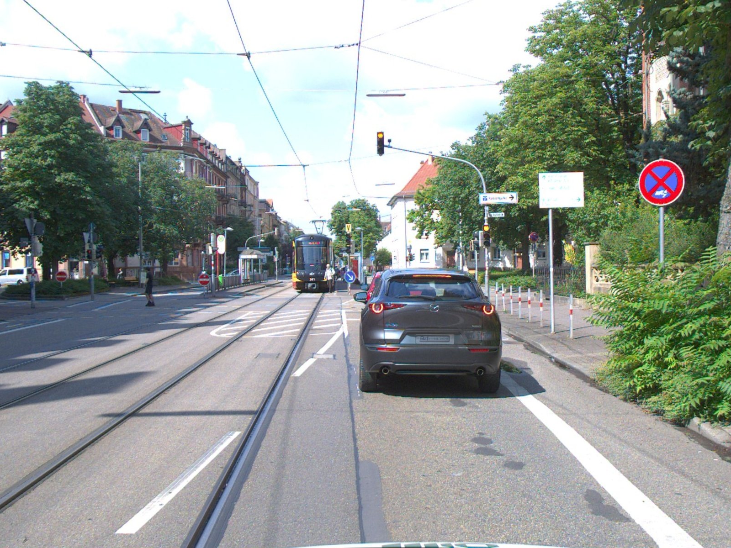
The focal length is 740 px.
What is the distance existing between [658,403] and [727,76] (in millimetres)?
3698

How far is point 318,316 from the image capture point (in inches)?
925

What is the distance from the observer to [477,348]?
871 cm

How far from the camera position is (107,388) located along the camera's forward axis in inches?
389

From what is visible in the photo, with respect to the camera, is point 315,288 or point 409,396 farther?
point 315,288

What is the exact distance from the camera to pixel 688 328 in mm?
8216

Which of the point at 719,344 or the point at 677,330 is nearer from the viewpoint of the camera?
the point at 719,344

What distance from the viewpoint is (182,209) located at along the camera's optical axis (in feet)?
239

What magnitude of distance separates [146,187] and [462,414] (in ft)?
210

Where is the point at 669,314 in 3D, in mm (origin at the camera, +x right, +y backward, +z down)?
(3658, -8735, 471)

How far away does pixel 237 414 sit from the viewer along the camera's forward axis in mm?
7808

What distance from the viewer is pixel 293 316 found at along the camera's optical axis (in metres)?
23.9

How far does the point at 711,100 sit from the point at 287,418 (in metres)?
6.22

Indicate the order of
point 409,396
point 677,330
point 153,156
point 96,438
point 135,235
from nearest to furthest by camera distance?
point 96,438 < point 677,330 < point 409,396 < point 135,235 < point 153,156

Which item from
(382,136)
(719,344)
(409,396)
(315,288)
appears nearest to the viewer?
(719,344)

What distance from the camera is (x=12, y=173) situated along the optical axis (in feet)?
156

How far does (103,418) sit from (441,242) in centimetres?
6976

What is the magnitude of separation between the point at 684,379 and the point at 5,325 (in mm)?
23413

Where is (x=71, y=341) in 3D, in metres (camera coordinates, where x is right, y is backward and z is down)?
(-6.84, -17.55, 1.50)

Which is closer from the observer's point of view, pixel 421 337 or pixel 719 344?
pixel 719 344

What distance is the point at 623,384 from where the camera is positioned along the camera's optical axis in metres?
9.44

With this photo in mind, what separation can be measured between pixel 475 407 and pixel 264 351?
6182mm

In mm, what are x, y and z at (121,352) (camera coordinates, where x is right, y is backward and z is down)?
(-4654, -14343, 1435)
